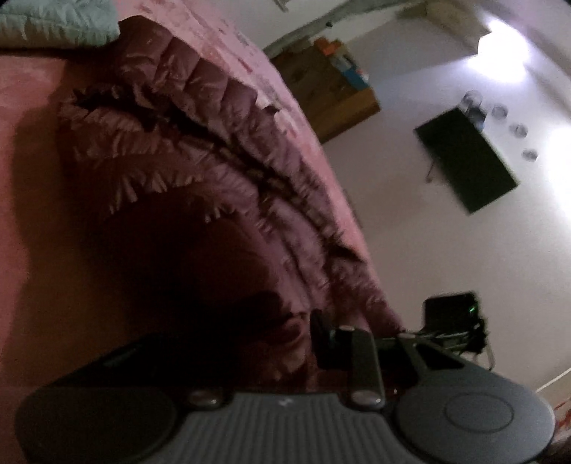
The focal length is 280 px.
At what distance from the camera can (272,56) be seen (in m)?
2.267

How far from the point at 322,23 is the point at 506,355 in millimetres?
3008

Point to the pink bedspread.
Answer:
(13, 148)

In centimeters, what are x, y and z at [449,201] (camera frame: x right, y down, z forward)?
(103.8, -21.5, 151.7)

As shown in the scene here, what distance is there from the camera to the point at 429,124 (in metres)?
1.606

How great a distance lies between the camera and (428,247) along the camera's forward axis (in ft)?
5.021

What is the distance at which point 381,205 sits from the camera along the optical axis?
1.758 meters

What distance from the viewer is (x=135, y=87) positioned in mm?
194

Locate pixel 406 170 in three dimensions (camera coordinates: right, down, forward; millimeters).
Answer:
(821, -437, 1717)

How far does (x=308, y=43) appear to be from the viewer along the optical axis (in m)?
2.127

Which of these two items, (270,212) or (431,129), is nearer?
(270,212)

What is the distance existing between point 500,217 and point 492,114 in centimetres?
79.9

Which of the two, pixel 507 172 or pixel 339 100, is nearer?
pixel 507 172

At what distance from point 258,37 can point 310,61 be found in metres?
0.615

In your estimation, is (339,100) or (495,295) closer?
(495,295)

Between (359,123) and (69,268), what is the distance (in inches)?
85.92

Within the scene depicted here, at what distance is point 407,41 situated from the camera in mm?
1936

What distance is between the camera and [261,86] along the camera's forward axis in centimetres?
75.7

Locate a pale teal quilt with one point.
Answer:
(53, 19)

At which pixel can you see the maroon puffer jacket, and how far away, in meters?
(198, 148), 0.261 meters
